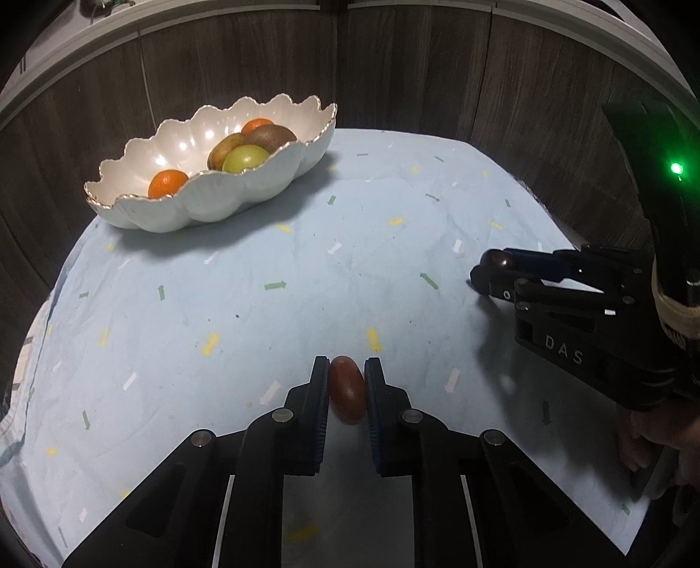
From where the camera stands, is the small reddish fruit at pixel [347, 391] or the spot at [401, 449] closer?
the spot at [401, 449]

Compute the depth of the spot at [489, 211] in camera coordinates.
approx. 233 mm

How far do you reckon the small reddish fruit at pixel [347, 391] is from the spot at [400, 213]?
approx. 165 mm

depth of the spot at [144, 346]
approx. 137 mm

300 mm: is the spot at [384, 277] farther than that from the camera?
no

